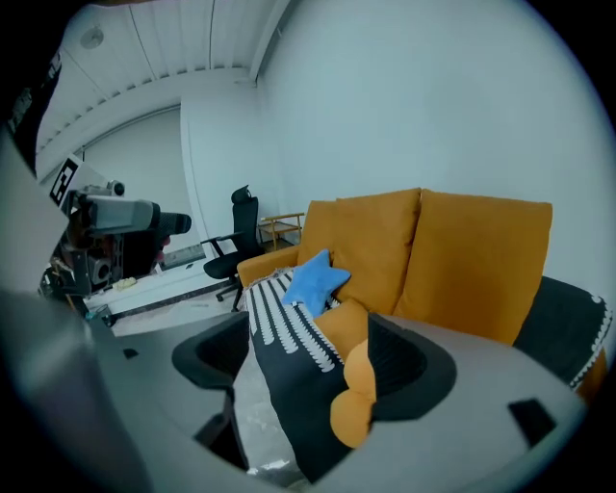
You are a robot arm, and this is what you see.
Distance from the surface at <373, 219> to the surface at <206, 342>, in cm? A rough figure will do. Reply in plain English.

Just about 56 centimetres.

please estimate depth for the surface at <320, 272>
Report lengths in cm. A rough figure will do. Reply in plain English.

Estimated at 62 centimetres.

In this image, is the surface at <383, 342> over 10 centimetres away from the camera? (Y/N)

N

Where along the depth axis is the surface at <361, 355>, counting from the camera, in cm? A rough figure will do. Reply in plain English.

It's 26 centimetres away.

Tell me the distance from the viewpoint to the surface at <320, 357>. Report lengths in cm. A rough figure will do. Reply in plain English.

Approximately 41 centimetres.

